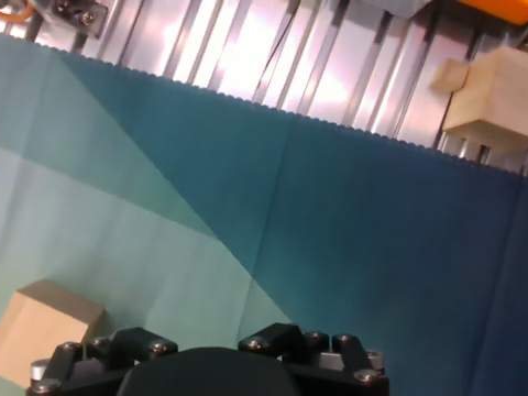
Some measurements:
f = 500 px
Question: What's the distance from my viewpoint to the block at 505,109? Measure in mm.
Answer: Roughly 374 millimeters from the viewpoint.

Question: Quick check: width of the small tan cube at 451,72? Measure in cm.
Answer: About 2.4 centimeters, judging by the image.

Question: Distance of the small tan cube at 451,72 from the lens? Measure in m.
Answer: Roughly 0.416 meters.

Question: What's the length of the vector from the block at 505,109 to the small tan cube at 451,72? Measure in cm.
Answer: My estimate is 6.0 centimeters.

